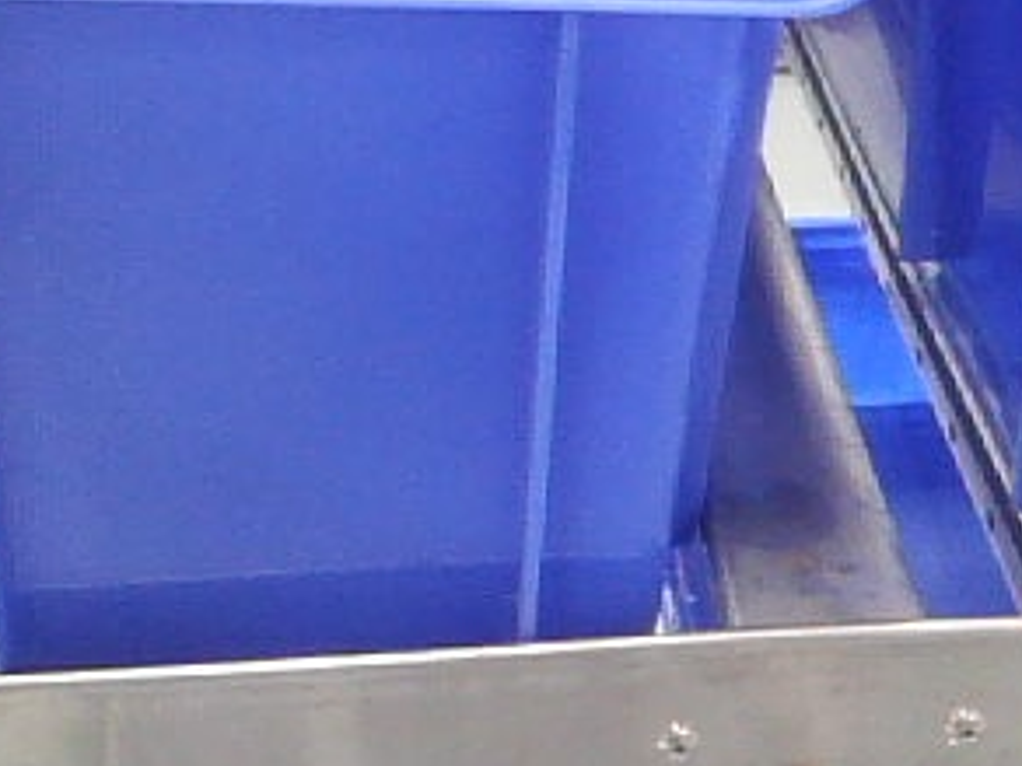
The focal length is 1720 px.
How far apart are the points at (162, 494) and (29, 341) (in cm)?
4.0
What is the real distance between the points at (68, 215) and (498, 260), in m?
0.07
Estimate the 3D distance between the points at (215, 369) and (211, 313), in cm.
1.2
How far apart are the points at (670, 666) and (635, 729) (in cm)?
1.9
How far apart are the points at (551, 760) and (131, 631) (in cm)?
8.6
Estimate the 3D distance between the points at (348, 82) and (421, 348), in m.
0.05
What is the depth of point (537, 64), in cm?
27.7
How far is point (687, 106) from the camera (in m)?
0.28
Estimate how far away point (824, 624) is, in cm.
33.5
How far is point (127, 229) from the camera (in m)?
0.29
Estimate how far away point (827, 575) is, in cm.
34.5
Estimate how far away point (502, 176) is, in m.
0.29
